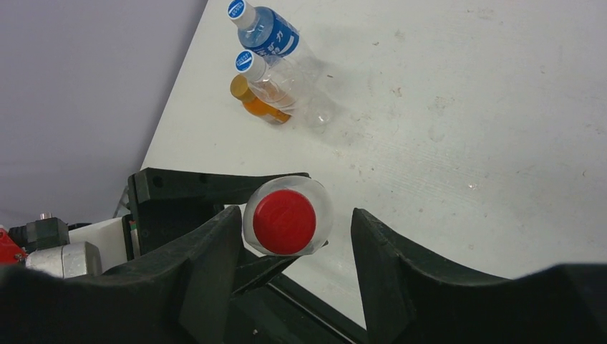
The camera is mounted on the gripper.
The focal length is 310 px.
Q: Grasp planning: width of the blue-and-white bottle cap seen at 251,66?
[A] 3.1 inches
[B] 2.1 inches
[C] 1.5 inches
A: C
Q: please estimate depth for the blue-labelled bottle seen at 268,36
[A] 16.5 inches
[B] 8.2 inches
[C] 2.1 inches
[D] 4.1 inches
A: A
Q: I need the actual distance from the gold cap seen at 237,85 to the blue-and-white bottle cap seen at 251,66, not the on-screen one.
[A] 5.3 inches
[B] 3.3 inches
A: A
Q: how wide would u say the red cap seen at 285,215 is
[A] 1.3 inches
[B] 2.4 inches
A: A
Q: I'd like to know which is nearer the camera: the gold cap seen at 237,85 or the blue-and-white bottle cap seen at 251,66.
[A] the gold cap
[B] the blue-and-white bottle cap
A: B
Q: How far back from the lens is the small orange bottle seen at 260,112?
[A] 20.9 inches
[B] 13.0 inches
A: A
